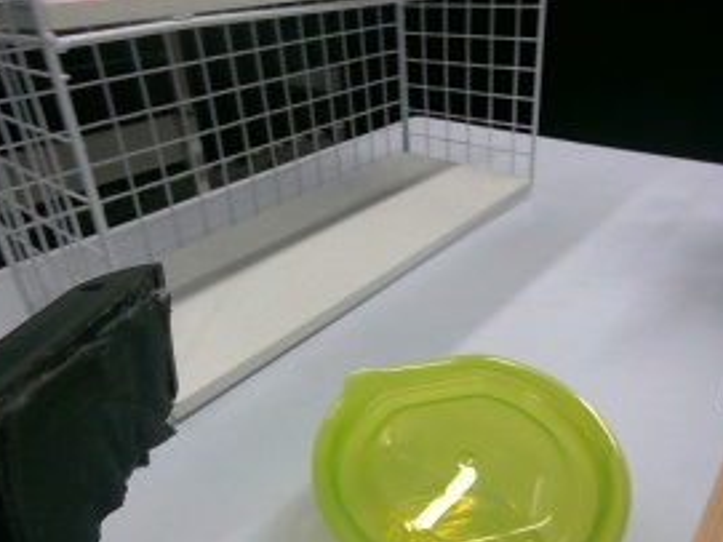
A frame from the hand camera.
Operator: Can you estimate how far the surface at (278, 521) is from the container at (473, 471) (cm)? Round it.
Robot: 10 cm
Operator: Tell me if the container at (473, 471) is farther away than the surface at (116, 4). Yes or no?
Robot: No
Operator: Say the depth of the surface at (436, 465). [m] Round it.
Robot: 0.20 m
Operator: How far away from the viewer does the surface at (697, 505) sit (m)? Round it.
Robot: 0.24 m
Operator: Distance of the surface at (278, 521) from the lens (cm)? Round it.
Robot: 25 cm
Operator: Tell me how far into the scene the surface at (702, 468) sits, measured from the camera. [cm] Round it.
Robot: 26 cm
